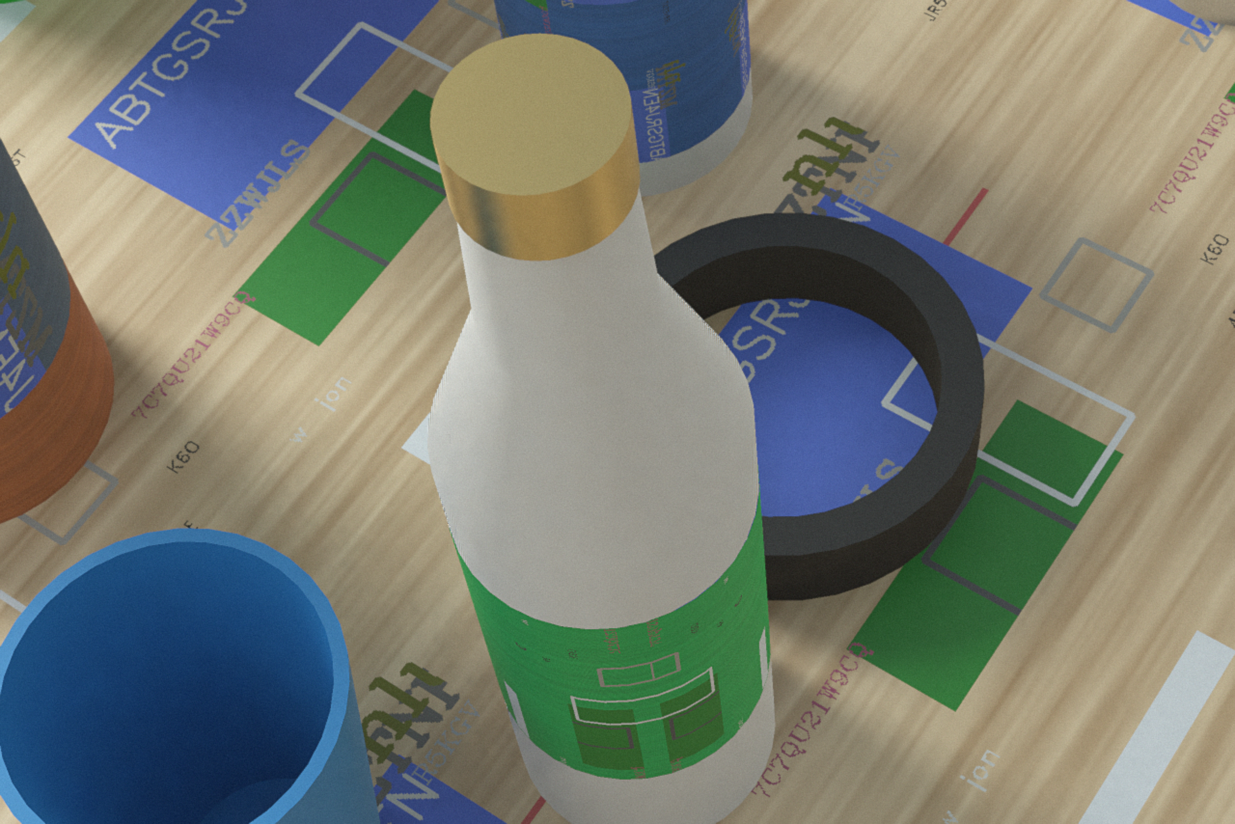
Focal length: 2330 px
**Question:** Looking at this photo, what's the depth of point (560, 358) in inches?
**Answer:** I'd say 14.8 inches.

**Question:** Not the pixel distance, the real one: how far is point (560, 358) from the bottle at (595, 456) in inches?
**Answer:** Estimated: 1.0 inches.

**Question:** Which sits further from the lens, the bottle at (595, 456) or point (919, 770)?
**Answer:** Looks like point (919, 770).

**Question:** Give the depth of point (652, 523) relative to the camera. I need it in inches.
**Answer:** Looks like 16.0 inches.

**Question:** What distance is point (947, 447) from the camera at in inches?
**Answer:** It's 21.5 inches away.

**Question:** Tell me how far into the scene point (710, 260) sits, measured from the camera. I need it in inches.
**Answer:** Looks like 22.8 inches.

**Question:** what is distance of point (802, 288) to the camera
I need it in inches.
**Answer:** Around 23.4 inches.

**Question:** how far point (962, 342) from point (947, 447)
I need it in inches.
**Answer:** They're about 1.2 inches apart.

